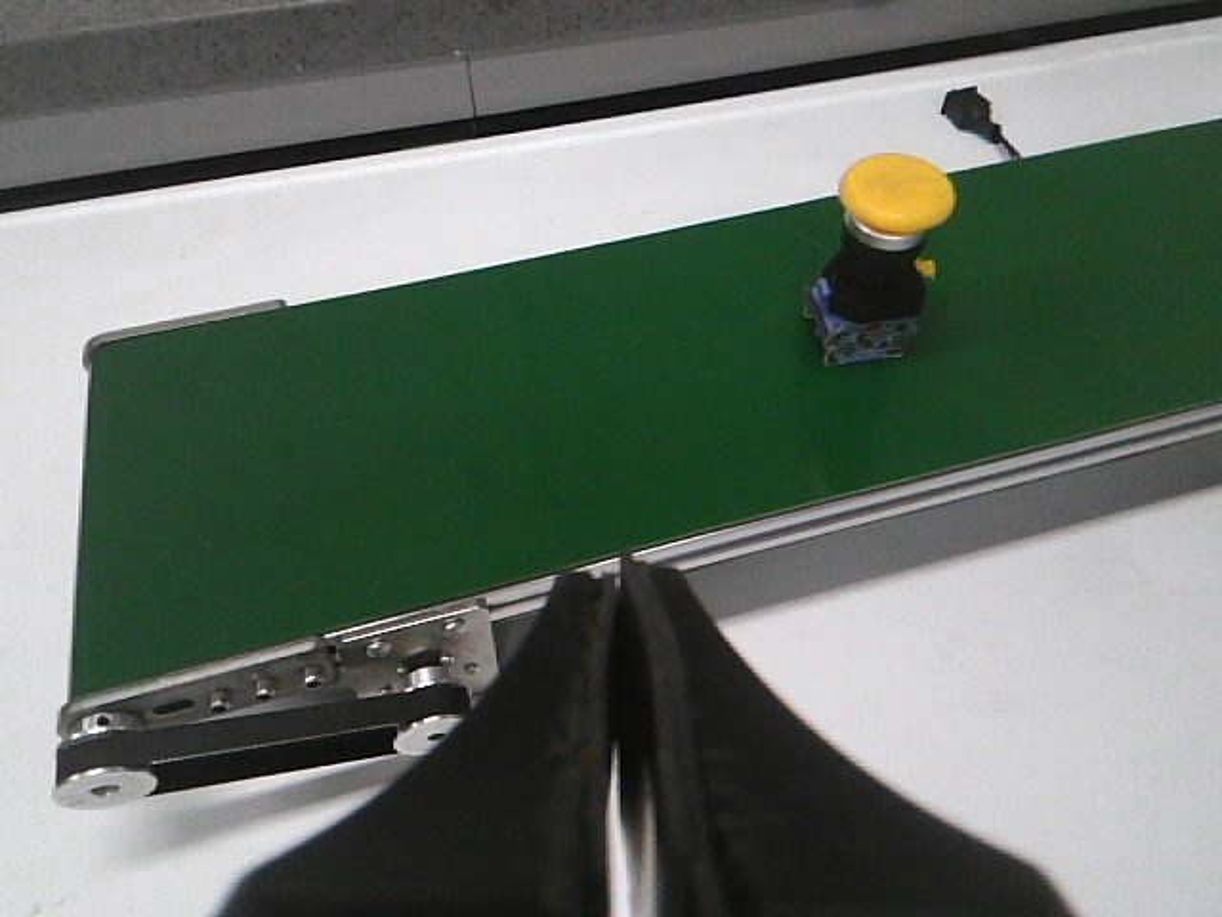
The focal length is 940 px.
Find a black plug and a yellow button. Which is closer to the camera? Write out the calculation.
Black plug: at (965, 106), depth ~ 57.0 cm
Yellow button: at (898, 191), depth ~ 31.5 cm
Comparison: 31.5 < 57.0
Closer: yellow button
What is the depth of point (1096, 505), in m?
0.404
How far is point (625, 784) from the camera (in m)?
0.110
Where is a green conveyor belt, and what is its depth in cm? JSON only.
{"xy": [308, 469], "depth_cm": 34.0}
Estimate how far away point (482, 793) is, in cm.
6.6
